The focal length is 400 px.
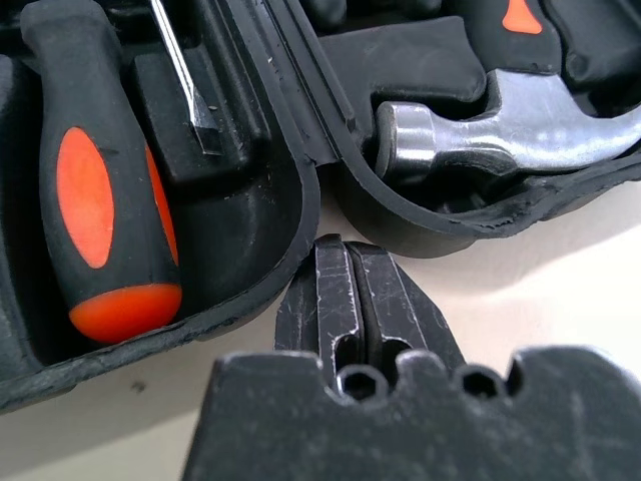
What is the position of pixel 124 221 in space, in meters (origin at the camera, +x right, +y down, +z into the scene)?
(-0.043, -0.004, 0.090)

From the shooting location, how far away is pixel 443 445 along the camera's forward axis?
0.135 ft

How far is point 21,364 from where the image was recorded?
0.077 metres

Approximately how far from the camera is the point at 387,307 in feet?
0.224

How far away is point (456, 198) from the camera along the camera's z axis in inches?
5.01

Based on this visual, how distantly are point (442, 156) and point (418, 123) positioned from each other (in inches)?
0.45

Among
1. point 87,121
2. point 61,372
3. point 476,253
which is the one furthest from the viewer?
point 476,253

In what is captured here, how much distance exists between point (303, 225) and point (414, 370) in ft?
0.139

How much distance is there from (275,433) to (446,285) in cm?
8.9

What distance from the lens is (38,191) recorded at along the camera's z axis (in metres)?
0.096

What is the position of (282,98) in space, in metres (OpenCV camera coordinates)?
(-0.009, -0.037, 0.105)

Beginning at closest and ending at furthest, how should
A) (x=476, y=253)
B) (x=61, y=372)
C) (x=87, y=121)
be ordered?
(x=61, y=372)
(x=87, y=121)
(x=476, y=253)

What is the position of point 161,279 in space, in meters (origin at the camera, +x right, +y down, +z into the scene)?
(-0.035, 0.009, 0.090)

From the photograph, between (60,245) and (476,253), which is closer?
(60,245)

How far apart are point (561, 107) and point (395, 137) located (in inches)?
2.31

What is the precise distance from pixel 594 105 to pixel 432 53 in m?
0.063

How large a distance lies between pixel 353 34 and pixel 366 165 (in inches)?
1.95

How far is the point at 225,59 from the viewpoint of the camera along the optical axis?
0.114 metres

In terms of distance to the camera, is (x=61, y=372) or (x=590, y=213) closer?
(x=61, y=372)

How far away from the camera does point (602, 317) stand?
123mm

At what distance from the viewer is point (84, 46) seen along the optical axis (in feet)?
0.350

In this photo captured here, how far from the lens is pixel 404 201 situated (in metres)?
0.097

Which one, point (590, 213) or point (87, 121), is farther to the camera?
point (590, 213)
